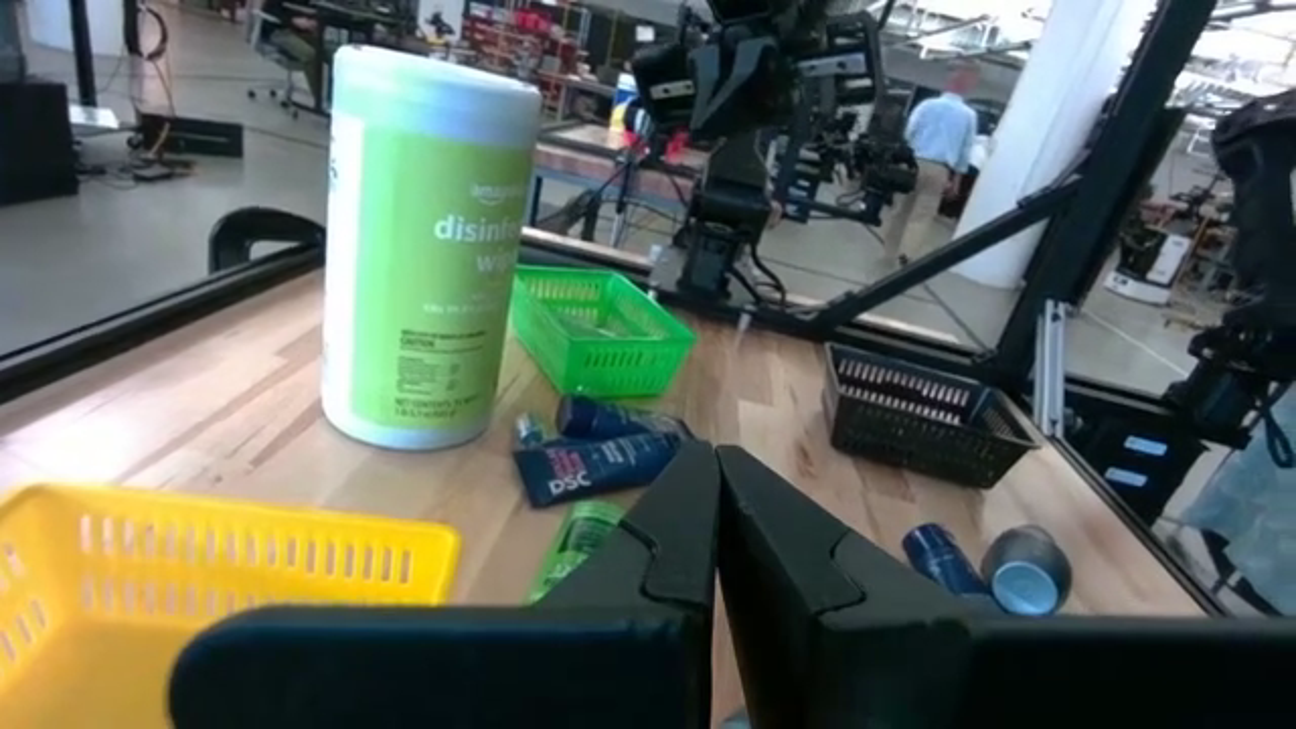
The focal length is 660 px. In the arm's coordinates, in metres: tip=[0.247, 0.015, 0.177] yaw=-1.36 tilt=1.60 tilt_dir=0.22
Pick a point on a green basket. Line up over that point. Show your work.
Green basket: at (610, 345)
Where the gripper would land: below the picture
Gap right in the picture: about -0.023 m
Gap up in the picture: about 0.375 m
Picture right, in the arm's axes = (cos(yaw), sin(yaw)) = (cos(-1.36), sin(-1.36)) = (0.209, -0.978)
Picture up, in the arm's axes = (-sin(yaw), cos(yaw)) = (0.978, 0.209)
Move = gap right * picture right + gap up * picture up = -0.023 * (0.209, -0.978) + 0.375 * (0.978, 0.209) = (0.362, 0.101) m
Goal = tip + move = (0.247, 0.015) + (0.362, 0.101) = (0.609, 0.116) m
Distance to move = sqrt(0.362^2 + 0.101^2) = 0.376 m
Lined up already (within 0.02 m)? 0.376 >= 0.02, so no
